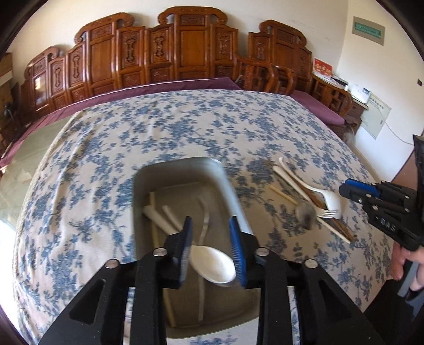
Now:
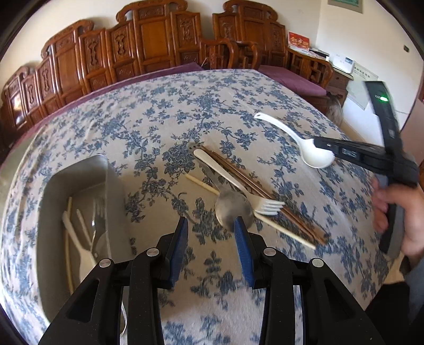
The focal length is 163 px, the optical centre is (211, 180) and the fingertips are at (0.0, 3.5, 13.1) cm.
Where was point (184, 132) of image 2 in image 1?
[256, 150]
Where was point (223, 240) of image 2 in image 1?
[302, 235]
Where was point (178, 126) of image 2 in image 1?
[250, 143]
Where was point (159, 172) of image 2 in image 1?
[247, 181]
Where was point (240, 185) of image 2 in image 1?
[307, 198]
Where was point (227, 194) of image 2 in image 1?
[303, 202]
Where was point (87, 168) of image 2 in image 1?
[185, 167]
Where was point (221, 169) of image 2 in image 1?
[294, 184]
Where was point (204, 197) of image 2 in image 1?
[285, 203]
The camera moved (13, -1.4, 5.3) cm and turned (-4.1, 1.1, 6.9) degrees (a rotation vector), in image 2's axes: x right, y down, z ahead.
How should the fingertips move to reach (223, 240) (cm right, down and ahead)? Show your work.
In image 1: (302, 235)
Lens distortion: too large to triangulate
Depth by eye: about 16.9 cm
Right of the camera: about 1.3 cm
Down from the camera: about 6.5 cm
Offset = (right, down, depth) - fingertips = (1.3, 6.5, 16.9) - (0.0, 3.5, 13.1) = (1.3, 3.0, 3.8) cm
Would the fingertips close on that exact spot? no
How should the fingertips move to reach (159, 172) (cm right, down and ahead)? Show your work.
In image 1: (247, 181)
Lens distortion: small
With the camera's turn undone = (247, 181) rotated by (4.1, -1.1, -6.9) degrees = (243, 165)
Parallax in x = 243 - 159 = 84 px
Pixels from centre = 243 - 211 = 32 px
Depth = (focal length * move right - pixels from centre * move ahead) / parallax = (163 * 13 - 32 * 5.3) / 84 = (2119 - 169.6) / 84 = 1949.4 / 84 = 23.2 cm
Right of the camera: about -7.7 cm
Down from the camera: about -1.1 cm
Offset = (right, down, depth) - fingertips = (-7.7, -1.1, 23.2) - (0.0, 3.5, 13.1) = (-7.7, -4.6, 10.1) cm
Would the fingertips close on that exact spot? no
